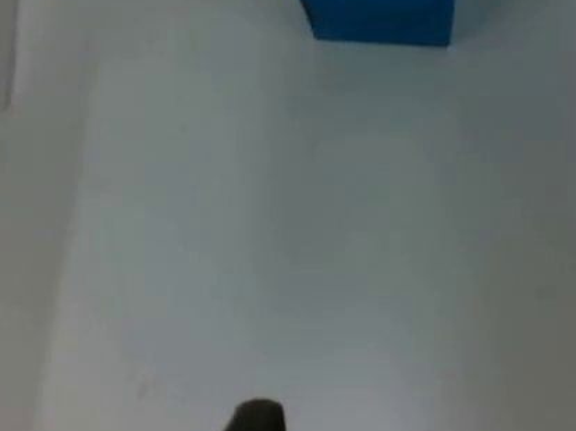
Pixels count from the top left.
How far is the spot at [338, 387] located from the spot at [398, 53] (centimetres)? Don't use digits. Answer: twelve centimetres
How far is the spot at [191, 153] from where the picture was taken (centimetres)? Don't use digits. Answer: thirty-one centimetres
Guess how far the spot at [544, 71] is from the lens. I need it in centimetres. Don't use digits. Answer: twenty-nine centimetres
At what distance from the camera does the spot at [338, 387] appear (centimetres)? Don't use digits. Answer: twenty-nine centimetres
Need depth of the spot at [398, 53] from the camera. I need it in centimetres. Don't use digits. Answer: thirty centimetres
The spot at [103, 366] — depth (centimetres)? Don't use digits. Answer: thirty-one centimetres
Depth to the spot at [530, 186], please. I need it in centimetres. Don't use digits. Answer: twenty-nine centimetres
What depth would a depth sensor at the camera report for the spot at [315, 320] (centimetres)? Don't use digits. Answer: thirty centimetres
